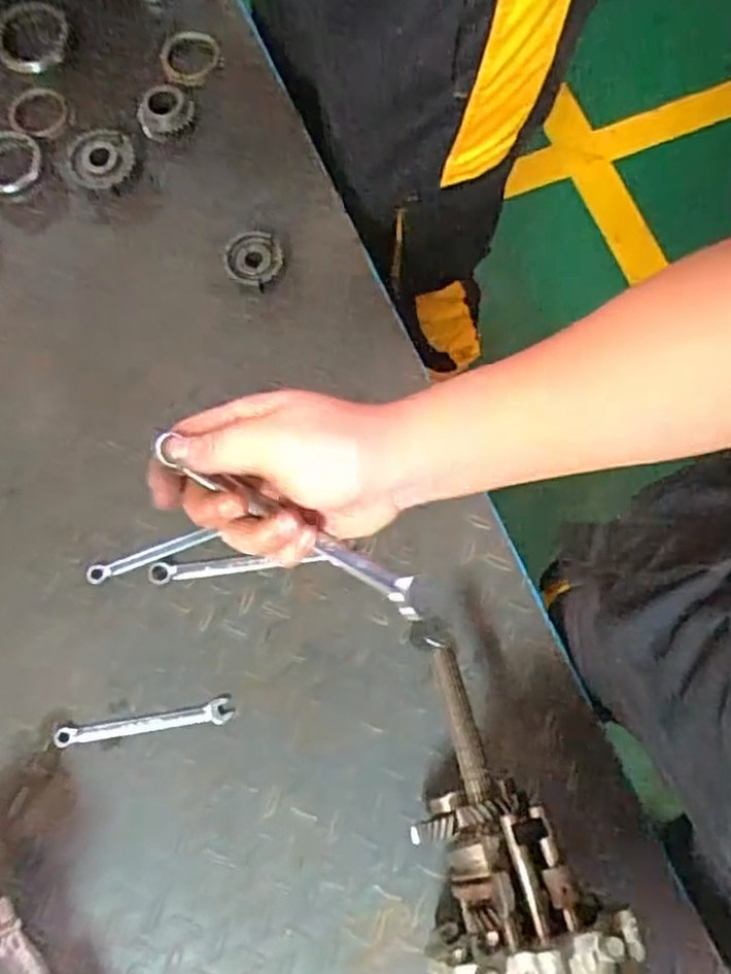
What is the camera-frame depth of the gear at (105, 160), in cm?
76.8
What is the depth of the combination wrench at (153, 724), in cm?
62.8
